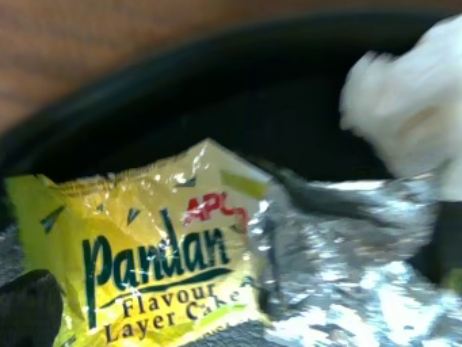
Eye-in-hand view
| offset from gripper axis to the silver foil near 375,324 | Right: 3.1 cm and down: 3.0 cm. |
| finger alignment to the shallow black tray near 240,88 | Left: 0.8 cm and up: 2.6 cm. |
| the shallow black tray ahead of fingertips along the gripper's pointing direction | 5.6 cm. |
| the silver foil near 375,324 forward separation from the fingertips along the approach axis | 1.8 cm. |
